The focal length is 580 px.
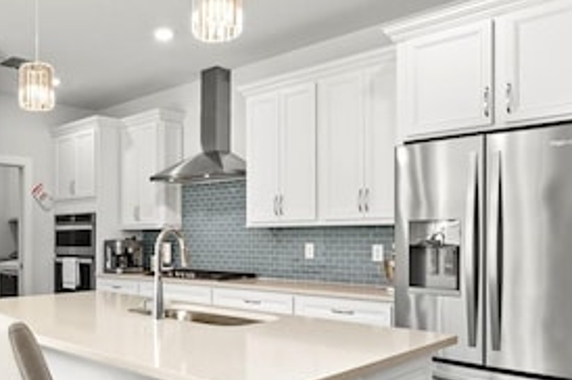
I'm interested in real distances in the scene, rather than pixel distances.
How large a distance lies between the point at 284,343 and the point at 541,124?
1.93 meters

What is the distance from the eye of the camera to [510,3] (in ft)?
10.4

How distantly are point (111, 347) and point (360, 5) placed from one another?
9.99ft

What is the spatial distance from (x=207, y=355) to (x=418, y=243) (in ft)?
6.21

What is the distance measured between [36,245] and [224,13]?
4.52 meters

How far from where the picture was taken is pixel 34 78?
2.58 m

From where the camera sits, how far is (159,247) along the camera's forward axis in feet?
7.34

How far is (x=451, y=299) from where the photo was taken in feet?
9.94

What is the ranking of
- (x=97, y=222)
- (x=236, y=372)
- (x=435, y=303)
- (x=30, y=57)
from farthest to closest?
(x=97, y=222)
(x=30, y=57)
(x=435, y=303)
(x=236, y=372)

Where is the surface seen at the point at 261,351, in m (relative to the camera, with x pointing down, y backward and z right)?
(0.46, -1.63, -0.07)

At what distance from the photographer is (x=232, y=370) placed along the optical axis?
1373 millimetres

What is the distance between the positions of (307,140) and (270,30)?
83cm

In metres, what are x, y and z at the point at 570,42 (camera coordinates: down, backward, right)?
(-0.64, -3.04, 1.23)

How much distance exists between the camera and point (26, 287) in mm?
5485

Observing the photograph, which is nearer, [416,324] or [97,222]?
[416,324]

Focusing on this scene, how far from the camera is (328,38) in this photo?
4611 mm

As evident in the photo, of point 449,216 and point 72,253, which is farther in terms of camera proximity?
point 72,253

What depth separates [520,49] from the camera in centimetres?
315

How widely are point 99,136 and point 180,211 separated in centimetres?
107

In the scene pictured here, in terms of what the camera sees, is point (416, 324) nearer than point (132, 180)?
Yes

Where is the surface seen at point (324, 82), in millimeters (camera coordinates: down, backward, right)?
(-723, -4238, 221)

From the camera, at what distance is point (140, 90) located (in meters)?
5.71

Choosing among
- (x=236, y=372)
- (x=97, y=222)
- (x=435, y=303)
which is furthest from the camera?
(x=97, y=222)
